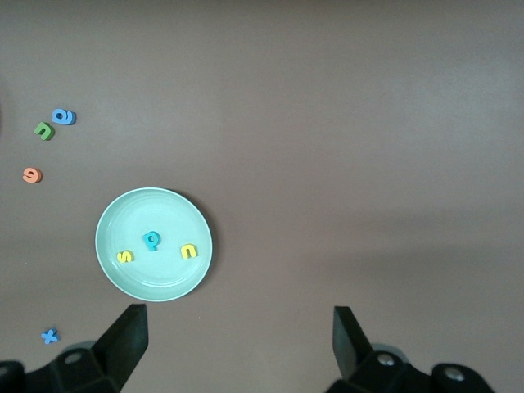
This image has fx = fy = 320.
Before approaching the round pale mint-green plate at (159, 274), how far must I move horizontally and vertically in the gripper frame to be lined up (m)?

Left: 0.172 meters, down: 0.122 meters

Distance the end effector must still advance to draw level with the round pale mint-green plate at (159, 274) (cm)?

38.8 centimeters

